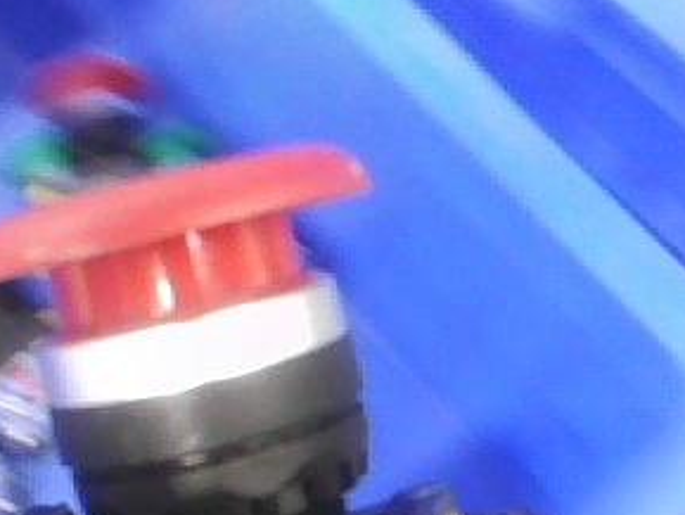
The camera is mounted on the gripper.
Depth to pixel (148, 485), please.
Around 92 millimeters.
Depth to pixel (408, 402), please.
Around 399 millimeters.
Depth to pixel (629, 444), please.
Around 290 millimeters.
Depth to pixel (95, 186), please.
Around 367 millimeters.
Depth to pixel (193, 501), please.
Around 92 millimeters.
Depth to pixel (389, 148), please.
Around 295 millimeters.
